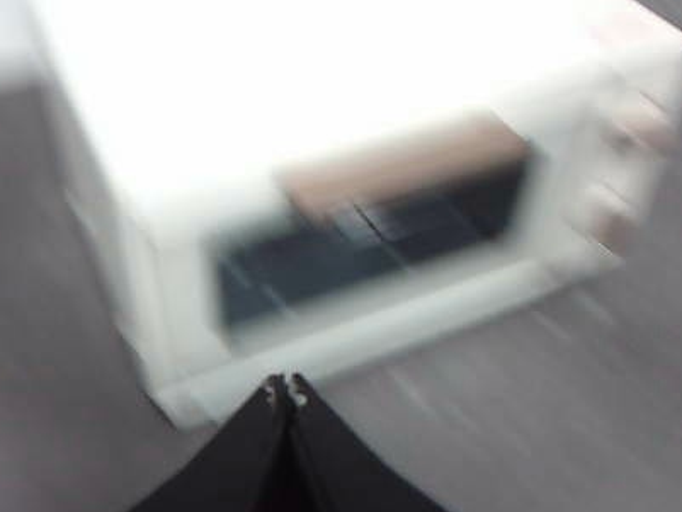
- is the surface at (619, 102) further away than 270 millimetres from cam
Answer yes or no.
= Yes
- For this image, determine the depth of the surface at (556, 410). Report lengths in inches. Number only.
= 21.2
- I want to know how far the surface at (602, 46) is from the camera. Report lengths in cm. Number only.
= 47.0
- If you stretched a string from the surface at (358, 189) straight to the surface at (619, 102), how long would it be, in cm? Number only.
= 19.3
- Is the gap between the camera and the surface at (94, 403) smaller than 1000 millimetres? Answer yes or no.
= Yes
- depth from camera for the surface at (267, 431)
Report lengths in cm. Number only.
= 10.6
